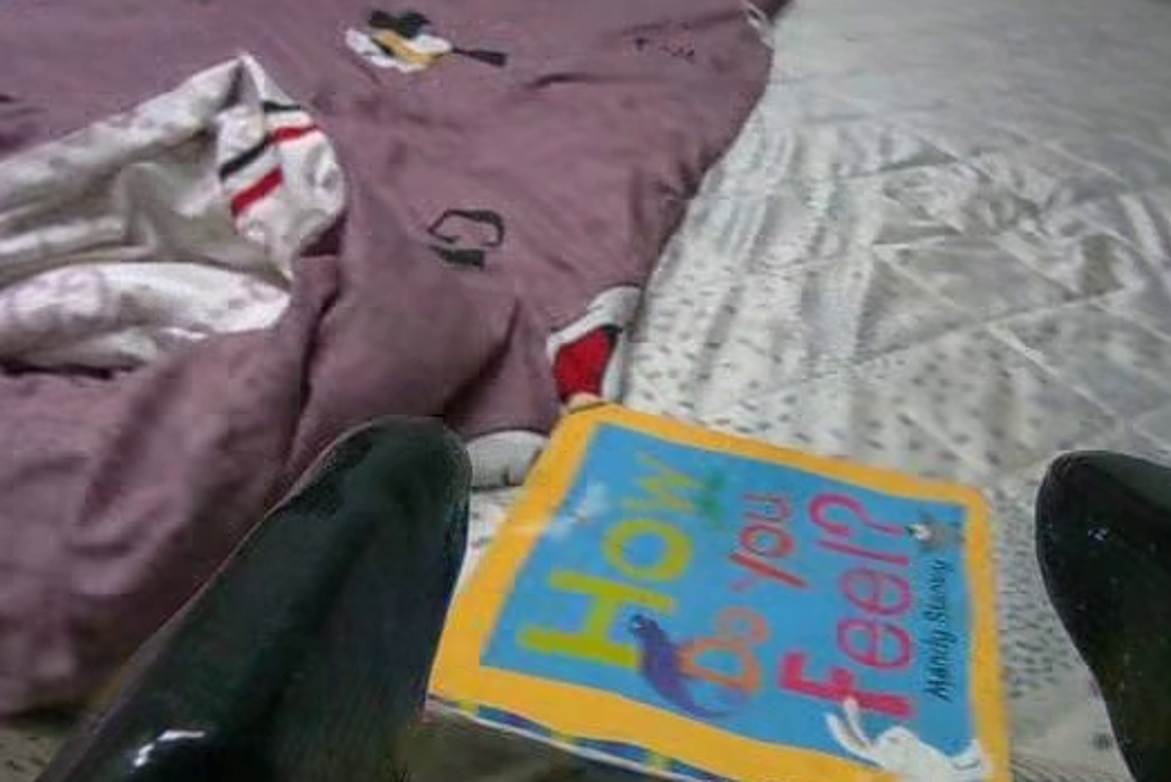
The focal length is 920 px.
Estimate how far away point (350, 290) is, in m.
0.338
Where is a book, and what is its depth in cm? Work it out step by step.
Pixel: (742, 626)
Opposite edges: (482, 561), (1001, 679)
Apparent span = sqrt((1001 - 482)^2 + (679 - 561)^2) = 532 px
Actual span ≈ 18.7 cm
Distance from the camera = focal length * actual span / apparent span = 920 * 18.7 / 532 = 32.3 cm
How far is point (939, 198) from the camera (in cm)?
65.7
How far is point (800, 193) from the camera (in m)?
0.637
